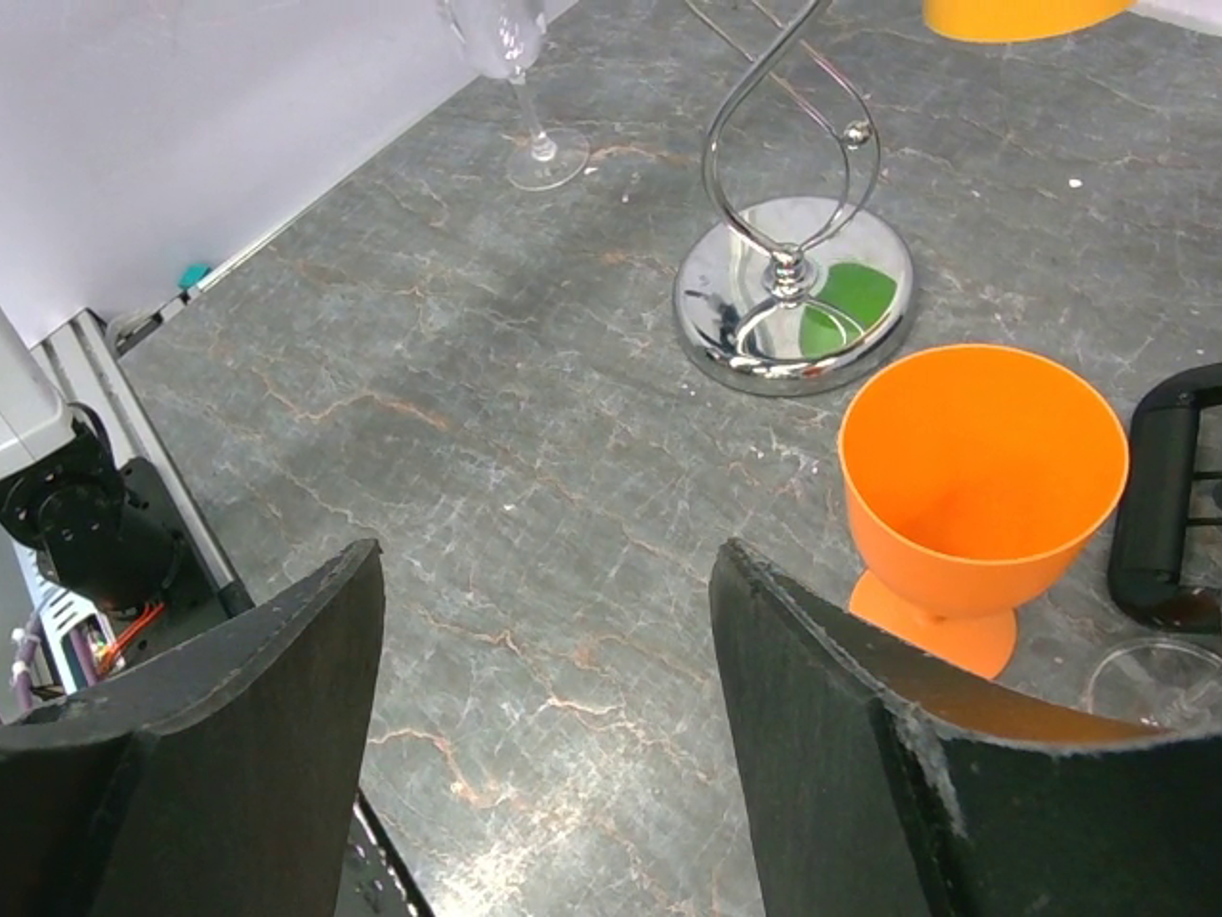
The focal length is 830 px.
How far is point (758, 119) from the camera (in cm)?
60.8
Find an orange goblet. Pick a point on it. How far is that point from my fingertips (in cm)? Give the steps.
Where the fingertips would meet: pixel (546, 554), depth ≈ 15.0 cm
Orange goblet: pixel (984, 478), depth ≈ 32.8 cm
Forward = object depth − fingertip depth = 32.8 − 15.0 = 17.8 cm
Right of the fingertips ≈ 17.3 cm
Down from the fingertips ≈ -1.0 cm
Distance = √(forward² + right² + down²) = √(17.8² + 17.3² + (-1.0)²) = 24.8 cm
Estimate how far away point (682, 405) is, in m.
0.502
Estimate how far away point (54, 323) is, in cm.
72.6
